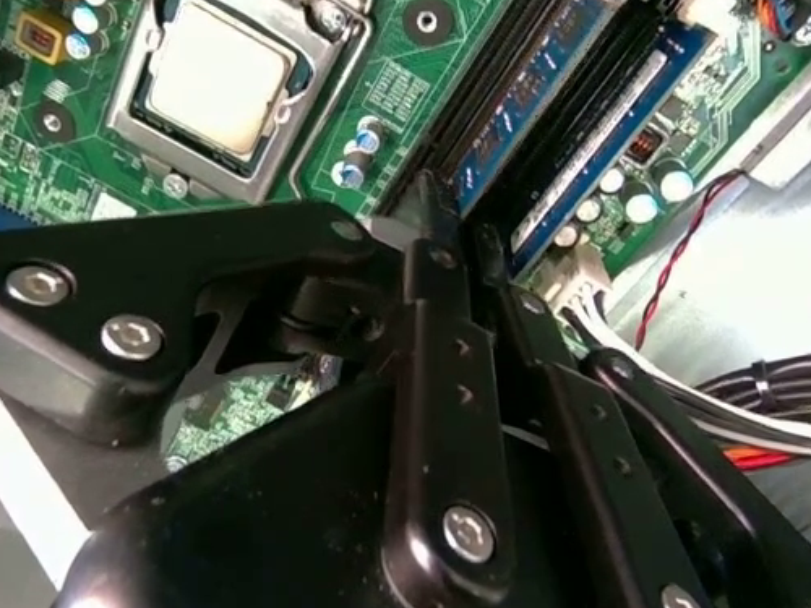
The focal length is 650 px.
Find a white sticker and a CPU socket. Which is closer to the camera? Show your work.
White sticker: pixel (109, 206), depth ≈ 18.7 cm
CPU socket: pixel (239, 59), depth ≈ 15.5 cm
Compare the depths: 15.5 < 18.7
Closer: CPU socket
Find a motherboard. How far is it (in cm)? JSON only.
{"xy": [102, 51], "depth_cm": 16.3}
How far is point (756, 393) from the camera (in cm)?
14.1
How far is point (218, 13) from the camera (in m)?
0.15
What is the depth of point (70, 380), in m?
0.07
